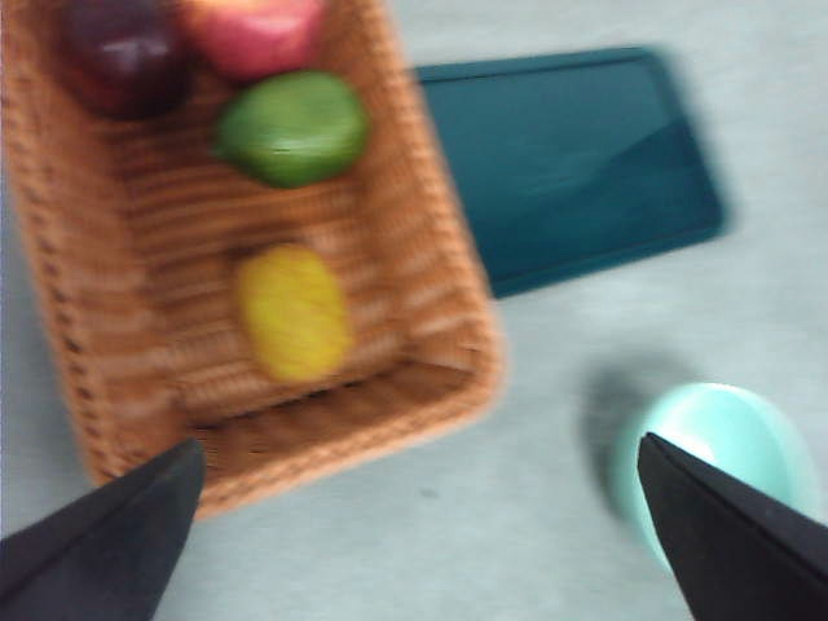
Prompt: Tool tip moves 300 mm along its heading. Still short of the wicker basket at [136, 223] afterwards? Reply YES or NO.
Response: NO

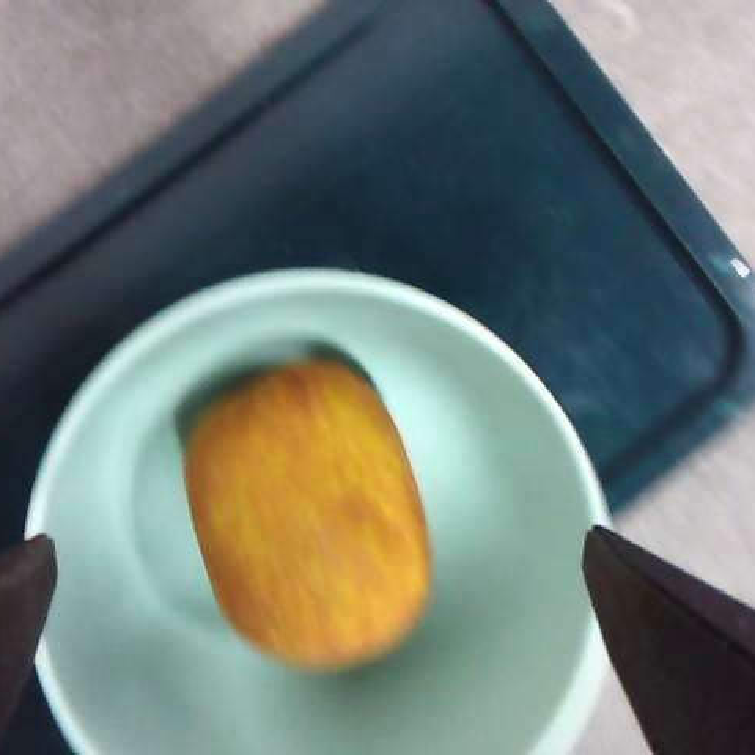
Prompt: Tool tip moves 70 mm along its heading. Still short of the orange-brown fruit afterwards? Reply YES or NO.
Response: NO

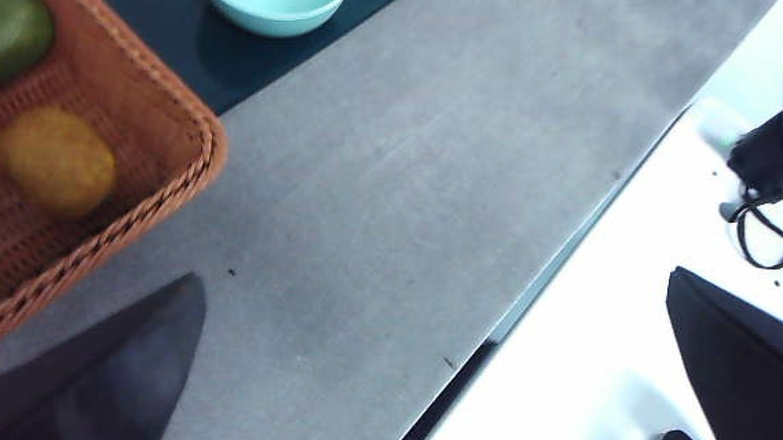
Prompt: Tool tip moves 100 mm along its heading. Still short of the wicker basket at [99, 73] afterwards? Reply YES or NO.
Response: YES

